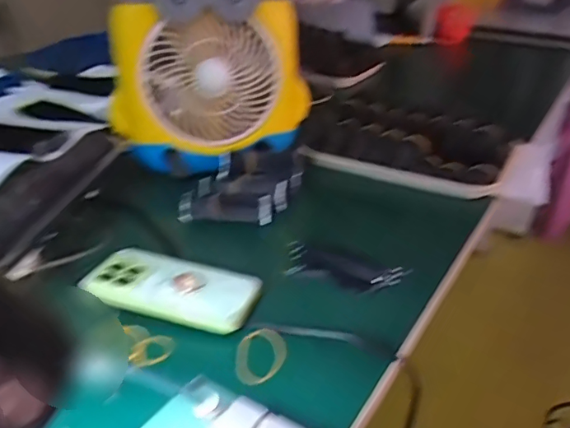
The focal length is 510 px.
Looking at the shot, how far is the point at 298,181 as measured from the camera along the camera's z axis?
0.67 m

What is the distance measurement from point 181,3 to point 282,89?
6.74 inches

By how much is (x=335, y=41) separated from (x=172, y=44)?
614 millimetres

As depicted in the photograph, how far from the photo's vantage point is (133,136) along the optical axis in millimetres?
688

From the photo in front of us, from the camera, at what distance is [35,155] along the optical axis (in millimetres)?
510

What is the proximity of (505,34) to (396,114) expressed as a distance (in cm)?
101.4

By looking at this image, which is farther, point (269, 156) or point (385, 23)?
point (385, 23)

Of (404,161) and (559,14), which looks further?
(559,14)

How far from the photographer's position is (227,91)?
26.57 inches

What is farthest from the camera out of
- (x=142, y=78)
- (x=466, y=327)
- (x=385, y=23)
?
(x=385, y=23)

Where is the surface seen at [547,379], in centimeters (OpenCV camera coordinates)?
(76.5, 48.1, 147.7)

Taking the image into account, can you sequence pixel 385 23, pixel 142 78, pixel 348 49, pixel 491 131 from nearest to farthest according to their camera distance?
pixel 142 78, pixel 491 131, pixel 348 49, pixel 385 23

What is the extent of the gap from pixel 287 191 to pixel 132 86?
243 millimetres

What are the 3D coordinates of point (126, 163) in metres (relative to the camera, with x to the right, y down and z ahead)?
(-0.231, -0.074, 0.737)

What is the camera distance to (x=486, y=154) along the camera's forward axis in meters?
0.78

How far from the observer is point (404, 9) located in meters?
1.72

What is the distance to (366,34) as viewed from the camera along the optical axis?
1.44 metres

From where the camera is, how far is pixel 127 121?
26.73 inches

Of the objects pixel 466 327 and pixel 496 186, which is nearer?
pixel 496 186

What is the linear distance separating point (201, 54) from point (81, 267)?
0.30 meters

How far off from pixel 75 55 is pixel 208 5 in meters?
0.71

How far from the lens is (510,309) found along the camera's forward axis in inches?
55.79

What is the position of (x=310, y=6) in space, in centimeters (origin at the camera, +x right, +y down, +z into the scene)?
(7.8, -64.1, 156.8)
